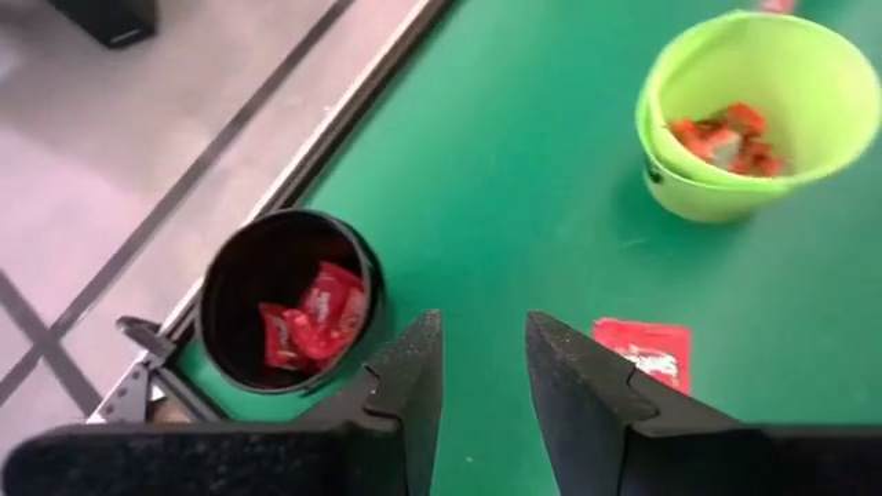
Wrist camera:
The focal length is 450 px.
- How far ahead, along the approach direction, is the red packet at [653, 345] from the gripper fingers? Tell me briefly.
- 0.234 m more.
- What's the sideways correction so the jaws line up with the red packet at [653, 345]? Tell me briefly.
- Approximately 0.167 m to the right.
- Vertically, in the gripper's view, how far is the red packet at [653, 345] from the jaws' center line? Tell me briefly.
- Around 0.148 m down, I think.
